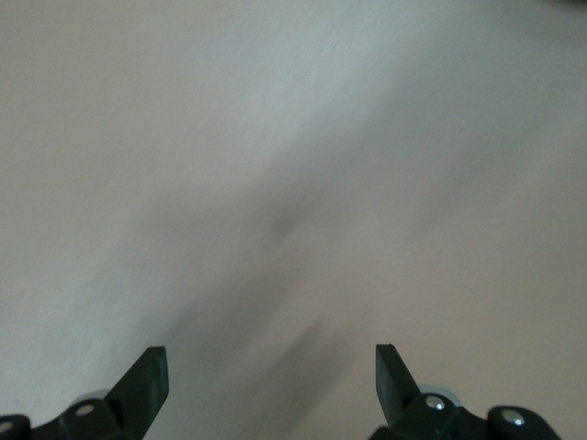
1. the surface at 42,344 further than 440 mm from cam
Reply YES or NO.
NO
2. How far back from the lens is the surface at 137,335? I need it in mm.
approximately 238 mm
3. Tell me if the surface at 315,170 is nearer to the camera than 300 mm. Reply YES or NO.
YES
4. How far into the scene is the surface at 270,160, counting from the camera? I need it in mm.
approximately 229 mm
